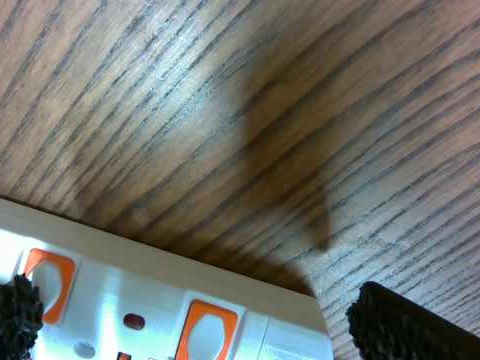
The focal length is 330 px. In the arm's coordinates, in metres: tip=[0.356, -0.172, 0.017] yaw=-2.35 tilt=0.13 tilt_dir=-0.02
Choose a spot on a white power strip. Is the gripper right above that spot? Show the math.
White power strip: pixel (142, 304)
Where the gripper would land: (202, 281)
Gap right in the image ≈ -0.018 m
Gap up in the image ≈ -0.006 m
Image right, in the arm's axes = (cos(yaw), sin(yaw)) = (cos(-2.35), sin(-2.35)) = (-0.703, -0.711)
Image up, in the arm's axes = (-sin(yaw), cos(yaw)) = (0.711, -0.703)
Move = gap right × image right + gap up × image up = -0.018 × (-0.703, -0.711) + (-0.006) × (0.711, -0.703) = (0.008, 0.017) m
Target = tip + move = (0.356, -0.172) + (0.008, 0.017) = (0.364, -0.155) m
Length of the move = √(0.008² + 0.017²) = 0.019 m
Lined up (within 0.02 m)? 0.019 < 0.02, so yes
